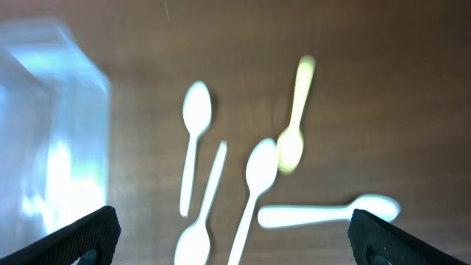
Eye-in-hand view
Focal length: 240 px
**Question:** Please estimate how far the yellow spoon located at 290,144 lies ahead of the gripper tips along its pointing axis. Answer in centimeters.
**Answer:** 19.8

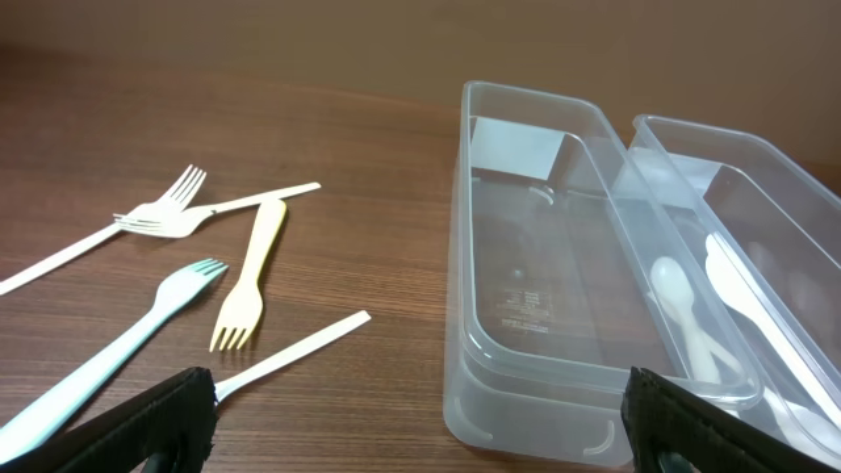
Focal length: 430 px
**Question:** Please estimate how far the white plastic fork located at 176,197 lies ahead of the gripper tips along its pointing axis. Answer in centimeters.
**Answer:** 26.5

